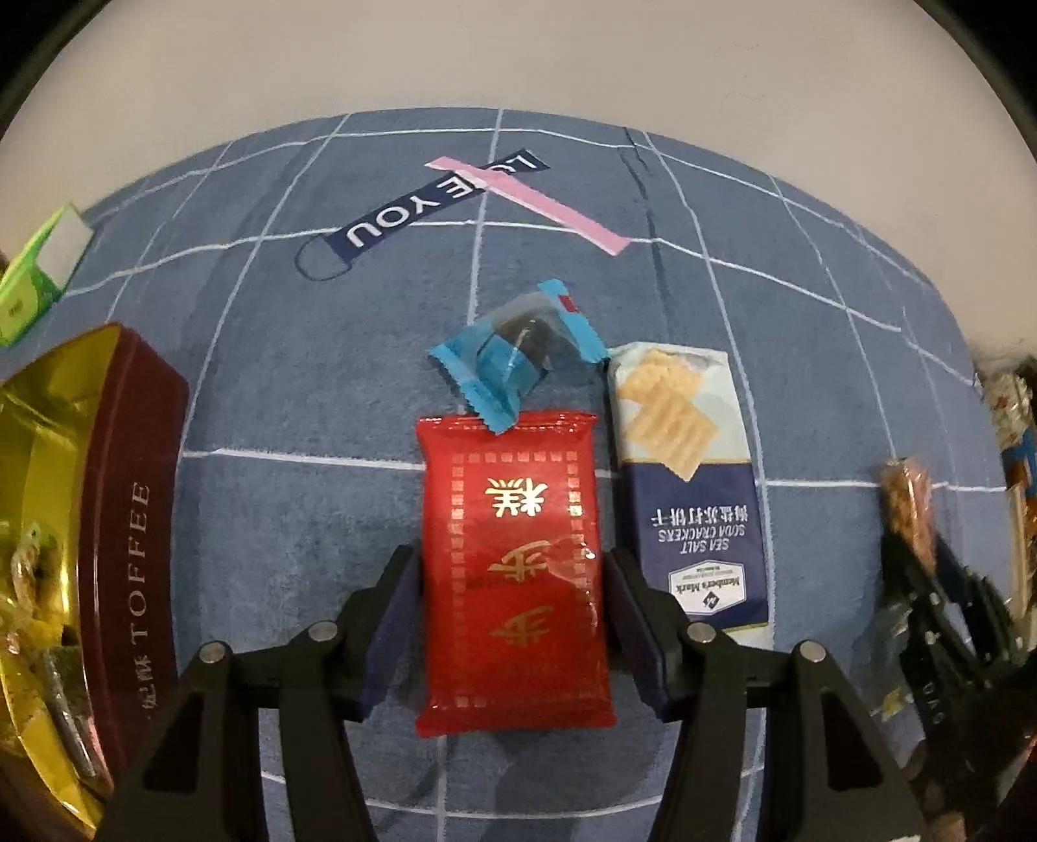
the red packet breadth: 2in
